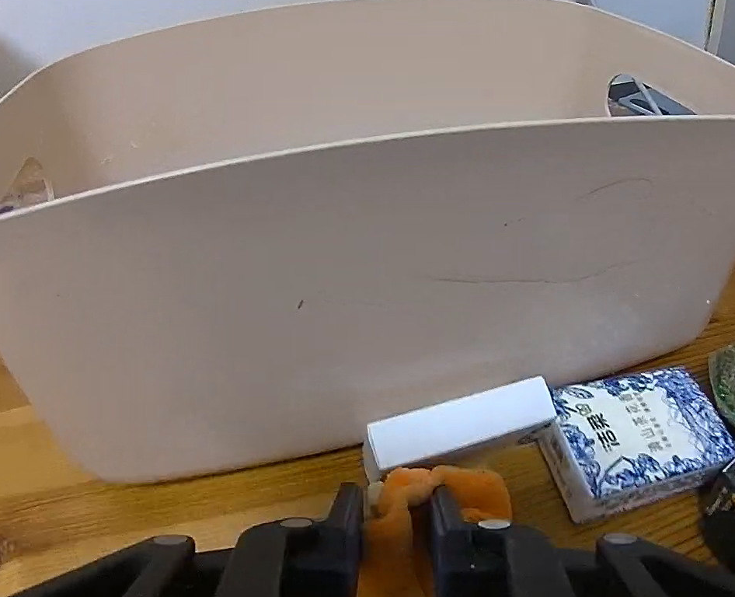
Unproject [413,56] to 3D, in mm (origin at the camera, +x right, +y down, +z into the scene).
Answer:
(25, -137, 306)

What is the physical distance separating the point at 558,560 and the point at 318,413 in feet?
0.333

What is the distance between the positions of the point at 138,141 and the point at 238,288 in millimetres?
199

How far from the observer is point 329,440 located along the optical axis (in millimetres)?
185

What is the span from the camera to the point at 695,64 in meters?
0.218

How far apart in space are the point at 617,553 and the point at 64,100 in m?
0.292

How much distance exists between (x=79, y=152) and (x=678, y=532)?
314 millimetres

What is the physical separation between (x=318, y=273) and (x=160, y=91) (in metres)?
0.203

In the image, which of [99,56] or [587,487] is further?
[99,56]

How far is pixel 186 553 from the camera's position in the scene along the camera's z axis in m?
0.087

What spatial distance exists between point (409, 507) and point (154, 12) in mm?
551

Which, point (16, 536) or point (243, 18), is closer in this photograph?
point (16, 536)

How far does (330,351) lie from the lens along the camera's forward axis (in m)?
0.156

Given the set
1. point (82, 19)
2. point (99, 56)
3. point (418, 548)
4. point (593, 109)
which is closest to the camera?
point (418, 548)

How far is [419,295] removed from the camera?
150 millimetres

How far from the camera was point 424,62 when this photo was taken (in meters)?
0.310

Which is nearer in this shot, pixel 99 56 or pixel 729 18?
pixel 99 56

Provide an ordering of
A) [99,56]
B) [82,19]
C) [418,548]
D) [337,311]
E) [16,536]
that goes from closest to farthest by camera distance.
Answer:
1. [418,548]
2. [337,311]
3. [16,536]
4. [99,56]
5. [82,19]

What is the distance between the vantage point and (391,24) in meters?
0.294

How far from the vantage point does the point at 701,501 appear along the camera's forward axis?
169 millimetres

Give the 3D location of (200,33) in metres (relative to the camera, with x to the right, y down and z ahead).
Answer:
(-0.087, -0.139, 0.270)

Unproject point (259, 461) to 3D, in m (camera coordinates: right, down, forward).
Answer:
(-0.036, 0.053, 0.185)

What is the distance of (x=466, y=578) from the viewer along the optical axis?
9.1 cm
